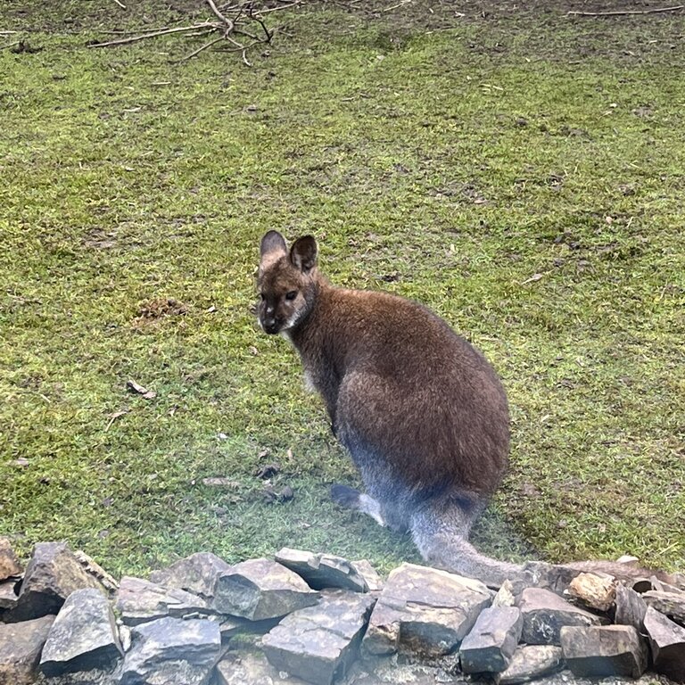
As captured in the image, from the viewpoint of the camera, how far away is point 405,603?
2.09 metres

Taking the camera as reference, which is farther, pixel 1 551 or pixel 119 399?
pixel 119 399

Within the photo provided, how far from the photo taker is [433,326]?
3248mm

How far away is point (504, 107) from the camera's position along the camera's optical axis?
689 cm

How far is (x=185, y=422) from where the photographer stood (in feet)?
12.0

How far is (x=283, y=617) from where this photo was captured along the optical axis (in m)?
2.09

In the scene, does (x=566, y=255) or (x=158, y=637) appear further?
(x=566, y=255)

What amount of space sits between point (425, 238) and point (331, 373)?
1976 millimetres

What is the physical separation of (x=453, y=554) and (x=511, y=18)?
740cm

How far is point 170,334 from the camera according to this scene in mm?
4316

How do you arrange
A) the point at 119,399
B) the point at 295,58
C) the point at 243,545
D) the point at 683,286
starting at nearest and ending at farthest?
the point at 243,545 < the point at 119,399 < the point at 683,286 < the point at 295,58

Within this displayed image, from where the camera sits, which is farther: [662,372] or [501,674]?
[662,372]

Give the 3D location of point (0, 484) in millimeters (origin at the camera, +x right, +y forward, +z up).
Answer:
(-1299, 3238, -540)

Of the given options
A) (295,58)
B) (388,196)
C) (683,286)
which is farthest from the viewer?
(295,58)

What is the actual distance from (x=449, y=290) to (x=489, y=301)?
9.3 inches

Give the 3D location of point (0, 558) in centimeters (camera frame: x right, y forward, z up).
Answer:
(-93, 232, -59)

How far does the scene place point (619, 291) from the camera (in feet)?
15.4

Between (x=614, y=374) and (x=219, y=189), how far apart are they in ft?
10.1

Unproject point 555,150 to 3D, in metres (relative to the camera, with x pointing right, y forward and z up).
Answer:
(1.55, 6.23, 1.40)

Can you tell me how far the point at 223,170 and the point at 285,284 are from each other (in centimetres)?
272

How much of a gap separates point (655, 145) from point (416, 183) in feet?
6.03

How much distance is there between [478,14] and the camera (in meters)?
8.91

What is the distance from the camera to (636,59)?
772 cm
